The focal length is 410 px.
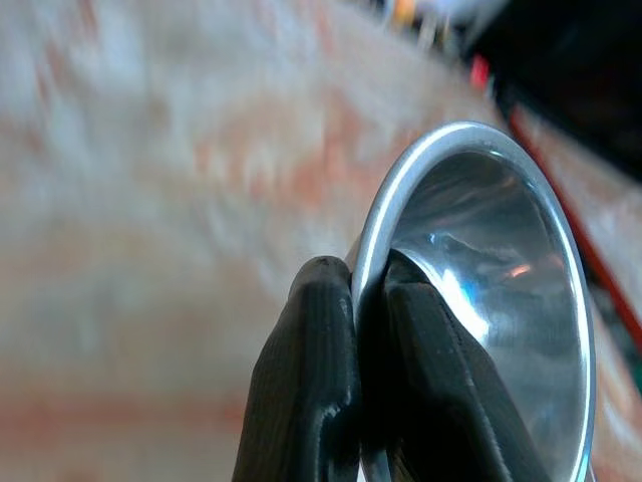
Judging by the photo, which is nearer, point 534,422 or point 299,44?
point 534,422

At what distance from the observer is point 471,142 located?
10.8 cm

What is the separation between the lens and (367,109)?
1.400ft

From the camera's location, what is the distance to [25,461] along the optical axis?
137 mm

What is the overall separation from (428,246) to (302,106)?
0.252 meters

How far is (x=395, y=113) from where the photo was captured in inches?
18.03

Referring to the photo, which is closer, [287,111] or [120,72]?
[120,72]

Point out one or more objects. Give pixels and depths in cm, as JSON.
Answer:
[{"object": "bowl", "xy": [501, 261], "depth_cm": 15.5}]

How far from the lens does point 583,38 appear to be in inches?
34.38

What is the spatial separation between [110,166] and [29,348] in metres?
0.107

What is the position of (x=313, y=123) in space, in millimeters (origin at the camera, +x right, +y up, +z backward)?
(-9, 106, -356)

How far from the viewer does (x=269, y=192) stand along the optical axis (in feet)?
0.905

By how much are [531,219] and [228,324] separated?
145 millimetres

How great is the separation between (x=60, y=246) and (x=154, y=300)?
0.048m

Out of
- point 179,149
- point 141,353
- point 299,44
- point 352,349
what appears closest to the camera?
point 352,349

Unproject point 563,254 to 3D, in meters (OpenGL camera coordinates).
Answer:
(0.090, -0.004, -0.151)

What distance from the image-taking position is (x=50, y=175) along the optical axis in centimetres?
20.2

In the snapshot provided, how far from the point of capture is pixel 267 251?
245 mm
